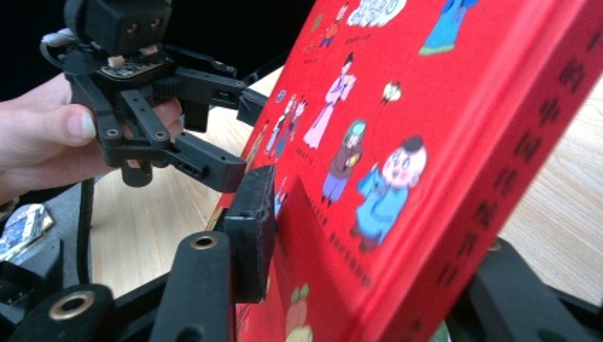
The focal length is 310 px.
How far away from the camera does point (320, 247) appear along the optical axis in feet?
0.237

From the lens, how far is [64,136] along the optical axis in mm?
176

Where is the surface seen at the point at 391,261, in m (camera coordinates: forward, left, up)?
(0.050, -0.015, -0.015)

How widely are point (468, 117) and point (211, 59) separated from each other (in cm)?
22.2

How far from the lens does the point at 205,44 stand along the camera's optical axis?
1260 mm

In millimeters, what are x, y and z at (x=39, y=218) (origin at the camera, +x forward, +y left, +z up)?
(1356, 1157, -211)

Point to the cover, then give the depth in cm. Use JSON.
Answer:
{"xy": [440, 107], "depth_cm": 5.4}

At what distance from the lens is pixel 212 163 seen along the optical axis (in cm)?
16.0

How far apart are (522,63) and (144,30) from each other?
0.198 metres

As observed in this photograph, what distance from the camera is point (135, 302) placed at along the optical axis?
6.2cm

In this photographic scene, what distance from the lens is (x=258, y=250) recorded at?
7.1 centimetres

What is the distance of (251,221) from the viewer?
0.229 feet

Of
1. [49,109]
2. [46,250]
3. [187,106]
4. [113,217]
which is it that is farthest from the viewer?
[46,250]

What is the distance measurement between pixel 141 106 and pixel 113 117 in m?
0.017

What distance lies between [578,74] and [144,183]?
27.4 centimetres

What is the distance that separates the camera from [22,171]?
0.235m

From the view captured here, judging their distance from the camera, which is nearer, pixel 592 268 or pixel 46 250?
pixel 592 268
